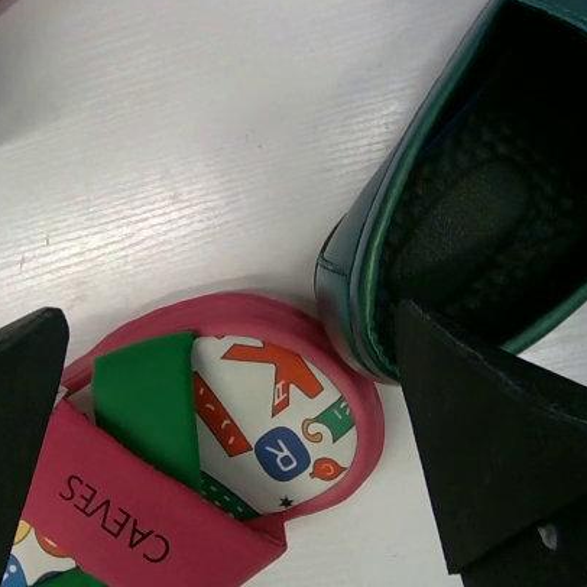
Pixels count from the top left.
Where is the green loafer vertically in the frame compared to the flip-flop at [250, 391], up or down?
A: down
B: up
B
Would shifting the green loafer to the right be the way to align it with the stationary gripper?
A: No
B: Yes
A
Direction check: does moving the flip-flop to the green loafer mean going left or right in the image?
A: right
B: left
A
